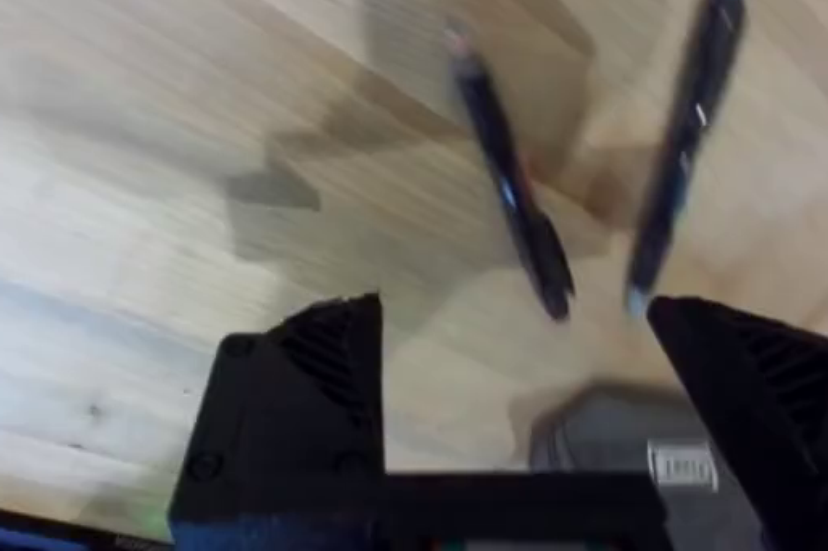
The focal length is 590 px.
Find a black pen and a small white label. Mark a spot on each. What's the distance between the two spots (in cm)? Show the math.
Black pen: at (542, 253), depth ≈ 25.4 cm
Small white label: at (682, 463), depth ≈ 29.6 cm
Difference across the image ≈ 13.3 cm
Depth difference = 29.6 − 25.4 = 4.2 cm
Total distance = √(difference across the image² + depth difference²) = √(13.3² + 4.2²) = 13.9 cm
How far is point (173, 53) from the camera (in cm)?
19.0
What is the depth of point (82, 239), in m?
0.223
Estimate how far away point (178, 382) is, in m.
0.272
